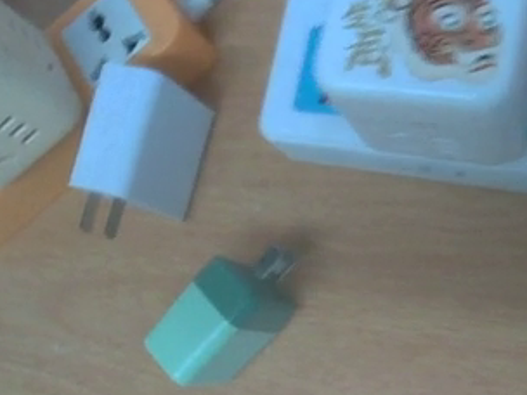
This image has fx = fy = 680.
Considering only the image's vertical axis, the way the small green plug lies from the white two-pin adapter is down.
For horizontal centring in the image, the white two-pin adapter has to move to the right.
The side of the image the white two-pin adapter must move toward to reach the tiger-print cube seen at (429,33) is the right.
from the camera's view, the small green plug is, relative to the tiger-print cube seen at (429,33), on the left.
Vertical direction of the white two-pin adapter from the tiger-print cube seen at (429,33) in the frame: down
